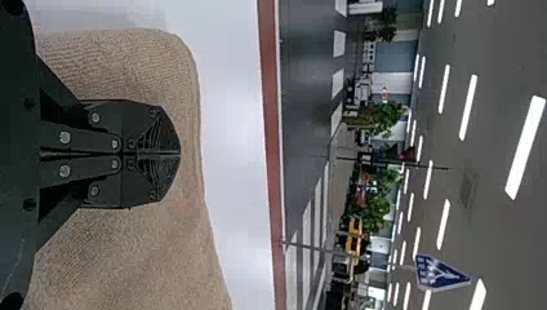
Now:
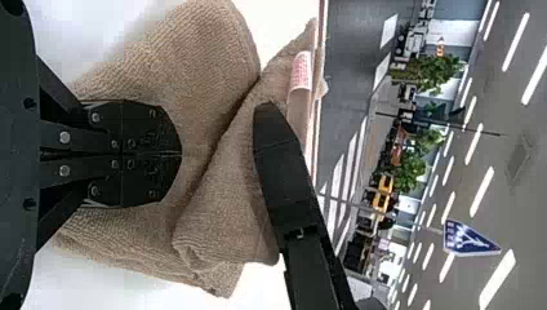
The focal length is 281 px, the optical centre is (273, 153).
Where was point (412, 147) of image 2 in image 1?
[374, 188]
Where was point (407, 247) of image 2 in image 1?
[385, 289]
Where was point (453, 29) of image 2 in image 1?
[392, 79]
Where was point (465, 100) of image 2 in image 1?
[413, 139]
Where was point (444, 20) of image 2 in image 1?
[383, 72]
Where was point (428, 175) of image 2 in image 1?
[394, 212]
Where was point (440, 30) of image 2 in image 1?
[382, 81]
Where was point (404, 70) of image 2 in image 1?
[357, 117]
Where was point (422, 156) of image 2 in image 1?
[385, 195]
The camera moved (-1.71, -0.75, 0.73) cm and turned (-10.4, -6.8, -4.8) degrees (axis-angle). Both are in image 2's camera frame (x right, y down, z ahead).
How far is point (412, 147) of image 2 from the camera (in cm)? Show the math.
In image 1: (374, 188)
Lens distortion: small
Without the rotation = (374, 188) rotated by (10.4, 6.8, 4.8) degrees = (411, 147)
Shift in x = 411 - 412 = -1 px, too small to triangulate
Depth ≈ 799.6 cm
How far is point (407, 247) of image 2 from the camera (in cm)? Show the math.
In image 1: (385, 289)
Lens distortion: small
Without the rotation = (385, 289) rotated by (10.4, 6.8, 4.8) degrees = (406, 246)
Shift in x = 406 - 407 = -1 px, too small to triangulate
Depth ≈ 826.2 cm
